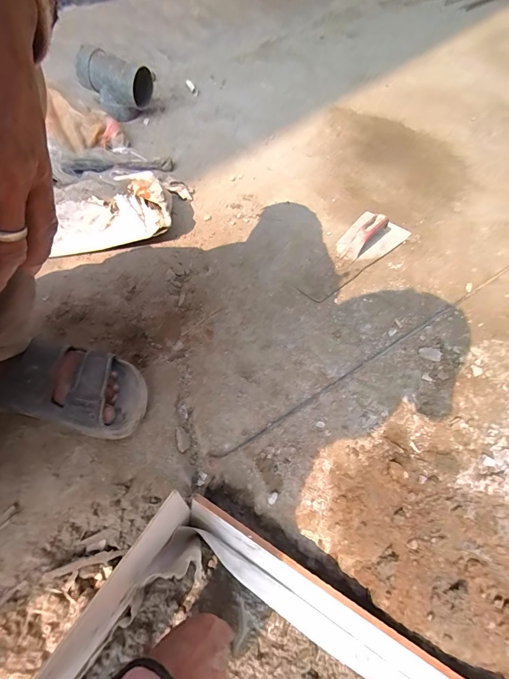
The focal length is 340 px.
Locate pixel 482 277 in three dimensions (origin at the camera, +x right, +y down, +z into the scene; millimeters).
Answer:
(439, -119, 656)

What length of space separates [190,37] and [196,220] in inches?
39.49

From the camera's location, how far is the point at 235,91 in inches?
43.19

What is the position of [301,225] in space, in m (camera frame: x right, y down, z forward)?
(0.101, -0.243, 0.729)

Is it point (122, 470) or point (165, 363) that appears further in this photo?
point (165, 363)

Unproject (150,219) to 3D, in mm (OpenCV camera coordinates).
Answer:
(-200, -231, 655)

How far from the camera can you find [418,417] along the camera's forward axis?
49.4cm

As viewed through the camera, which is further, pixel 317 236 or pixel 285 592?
pixel 317 236

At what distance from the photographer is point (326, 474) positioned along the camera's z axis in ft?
1.477

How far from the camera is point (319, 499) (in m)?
0.434

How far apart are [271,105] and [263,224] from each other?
0.603 metres

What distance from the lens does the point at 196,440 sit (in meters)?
0.474

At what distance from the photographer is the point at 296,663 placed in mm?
413

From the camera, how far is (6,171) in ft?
0.475

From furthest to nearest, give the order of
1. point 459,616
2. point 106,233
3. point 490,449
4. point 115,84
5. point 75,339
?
point 115,84 → point 106,233 → point 75,339 → point 490,449 → point 459,616

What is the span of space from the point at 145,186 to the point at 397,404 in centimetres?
59.4

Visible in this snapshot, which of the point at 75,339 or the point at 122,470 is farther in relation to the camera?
the point at 75,339

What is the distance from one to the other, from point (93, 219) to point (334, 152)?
25.29 inches

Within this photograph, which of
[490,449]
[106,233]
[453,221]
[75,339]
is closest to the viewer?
[490,449]

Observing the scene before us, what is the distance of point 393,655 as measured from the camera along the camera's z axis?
0.412 meters

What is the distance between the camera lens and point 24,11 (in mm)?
140

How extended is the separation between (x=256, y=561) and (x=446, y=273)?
0.591 metres

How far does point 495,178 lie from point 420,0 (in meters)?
1.690
